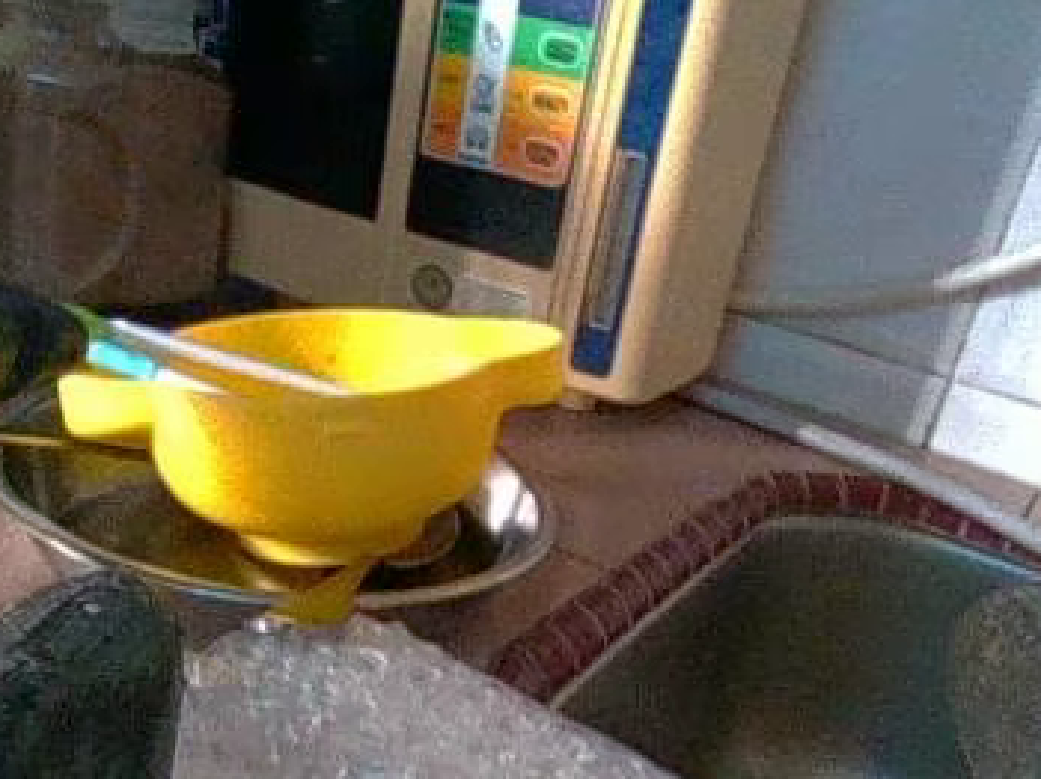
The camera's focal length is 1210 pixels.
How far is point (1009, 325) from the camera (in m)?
0.55
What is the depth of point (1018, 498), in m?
0.55
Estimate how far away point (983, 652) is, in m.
0.10
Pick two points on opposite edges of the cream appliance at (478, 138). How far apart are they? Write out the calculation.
Physical span ≈ 22.9 cm
Edges: (236, 138), (768, 138)
Apparent span = 768 − 236 = 532 px
